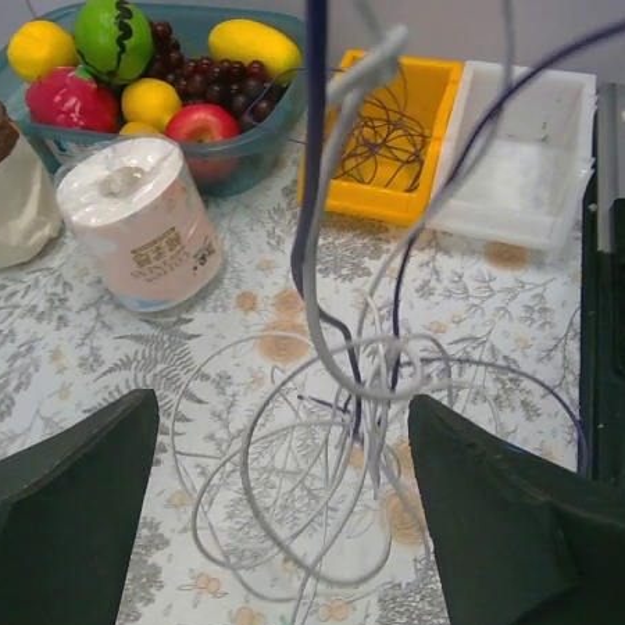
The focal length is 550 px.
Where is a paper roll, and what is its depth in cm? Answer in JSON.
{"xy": [138, 224], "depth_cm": 40.7}
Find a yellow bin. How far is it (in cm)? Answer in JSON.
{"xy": [388, 207], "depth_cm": 49.4}
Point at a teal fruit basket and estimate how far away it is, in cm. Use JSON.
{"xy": [259, 154], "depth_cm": 53.3}
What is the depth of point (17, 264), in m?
0.529
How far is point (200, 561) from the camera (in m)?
0.370
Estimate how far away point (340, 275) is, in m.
0.500
